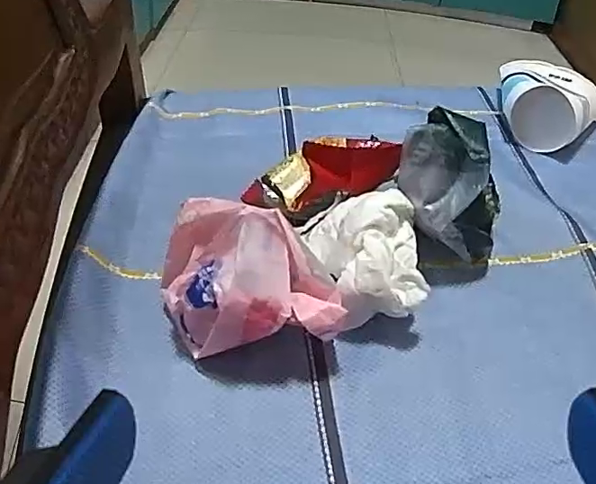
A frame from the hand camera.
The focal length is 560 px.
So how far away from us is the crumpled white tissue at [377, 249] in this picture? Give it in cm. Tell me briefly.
Roughly 23.6 cm from the viewpoint.
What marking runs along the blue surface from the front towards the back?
Dark stripes with white edging
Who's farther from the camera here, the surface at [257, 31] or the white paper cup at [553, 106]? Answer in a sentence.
The surface at [257, 31] is further away.
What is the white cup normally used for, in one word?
Drinking
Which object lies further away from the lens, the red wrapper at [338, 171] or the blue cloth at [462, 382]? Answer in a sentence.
It would be the red wrapper.
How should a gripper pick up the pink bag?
Pinch a loose fold of the thin plastic and lift it gently.
